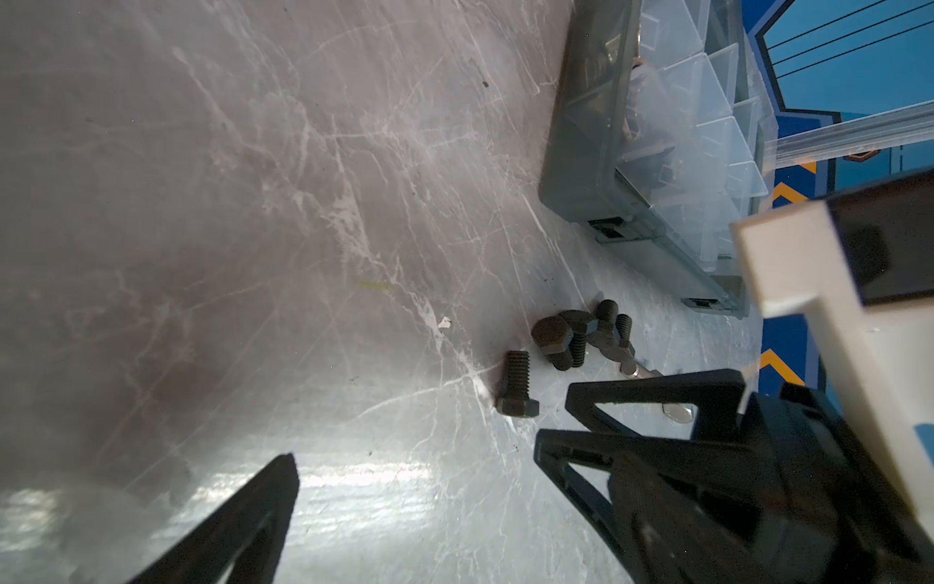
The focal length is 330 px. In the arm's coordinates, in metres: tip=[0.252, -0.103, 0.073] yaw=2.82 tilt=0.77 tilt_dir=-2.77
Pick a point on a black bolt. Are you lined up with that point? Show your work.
Black bolt: pixel (552, 333)
Where the gripper would land, going straight down: (364, 408)
Error right in the image ~ 0.114 m
Error up in the image ~ 0.023 m
Image right, in the arm's axes = (cos(yaw), sin(yaw)) = (cos(2.82), sin(2.82)) = (-0.949, 0.316)
Image up, in the arm's axes = (-sin(yaw), cos(yaw)) = (-0.316, -0.949)
Move = error right * image right + error up * image up = 0.114 * (-0.949, 0.316) + 0.023 * (-0.316, -0.949) = (-0.115, 0.014) m
New position = tip + move = (0.252, -0.103) + (-0.115, 0.014) = (0.137, -0.089) m
Length of the move = sqrt((-0.115)**2 + 0.014**2) = 0.116 m
Lined up (within 0.02 m)? 0.116 >= 0.02, so no
